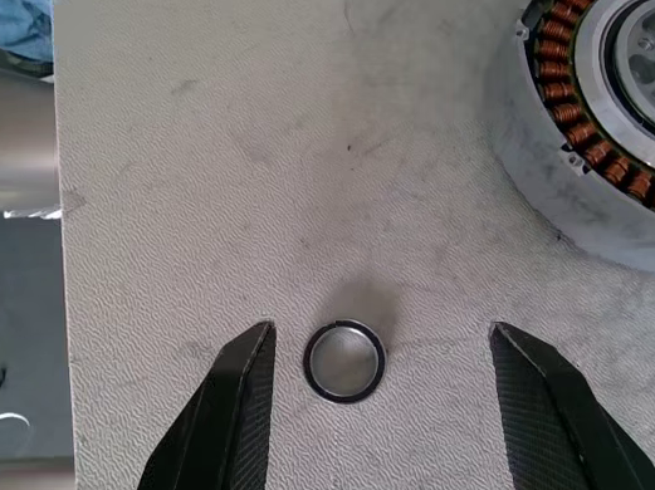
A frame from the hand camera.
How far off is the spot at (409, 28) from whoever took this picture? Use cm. 15.3 cm
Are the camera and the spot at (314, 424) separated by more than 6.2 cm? yes
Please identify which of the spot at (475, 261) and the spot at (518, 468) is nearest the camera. the spot at (518, 468)
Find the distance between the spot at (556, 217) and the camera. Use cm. 13.2 cm
